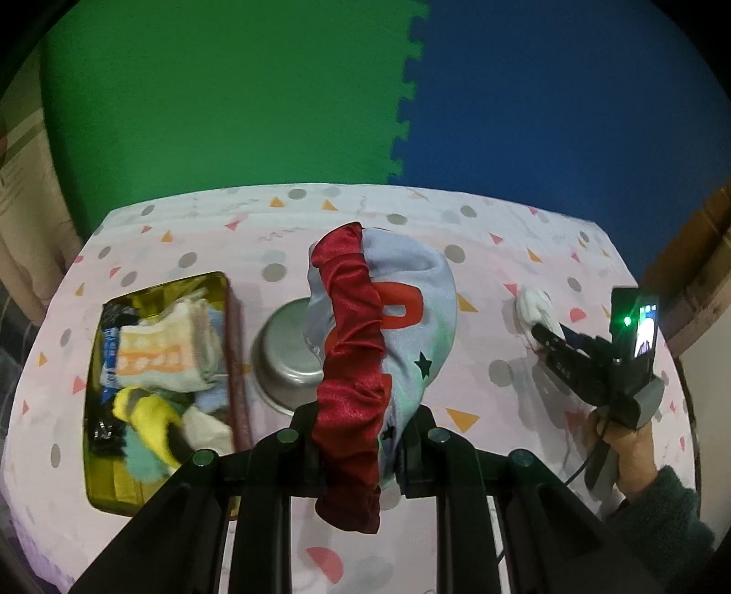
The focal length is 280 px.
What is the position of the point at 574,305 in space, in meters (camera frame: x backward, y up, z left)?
(-0.350, 0.008, -0.328)

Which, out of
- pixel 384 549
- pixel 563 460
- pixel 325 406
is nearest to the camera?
pixel 325 406

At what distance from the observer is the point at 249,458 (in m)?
0.068

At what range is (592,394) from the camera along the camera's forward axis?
7.15 inches

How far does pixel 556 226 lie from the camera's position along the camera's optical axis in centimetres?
47.1

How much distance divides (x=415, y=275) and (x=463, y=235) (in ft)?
1.123

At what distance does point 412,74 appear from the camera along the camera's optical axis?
315mm

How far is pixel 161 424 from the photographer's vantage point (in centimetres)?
15.3

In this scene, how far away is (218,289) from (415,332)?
25.0 cm

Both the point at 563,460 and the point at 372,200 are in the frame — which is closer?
the point at 563,460

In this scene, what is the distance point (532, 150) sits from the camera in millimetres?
403

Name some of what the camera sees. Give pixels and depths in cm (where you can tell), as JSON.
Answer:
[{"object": "red satin band", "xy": [366, 329]}, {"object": "white sock", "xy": [532, 306], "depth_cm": 29.0}, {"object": "upturned steel bowl", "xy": [283, 361], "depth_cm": 22.8}, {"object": "gold tin box", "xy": [110, 475]}]

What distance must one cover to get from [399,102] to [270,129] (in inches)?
8.53

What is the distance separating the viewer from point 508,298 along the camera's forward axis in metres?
0.344

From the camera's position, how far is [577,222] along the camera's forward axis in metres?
0.499

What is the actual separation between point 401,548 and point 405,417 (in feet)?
0.609

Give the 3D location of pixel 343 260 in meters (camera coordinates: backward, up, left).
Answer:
(-0.105, 0.019, 0.008)

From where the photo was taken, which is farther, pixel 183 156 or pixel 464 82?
pixel 183 156
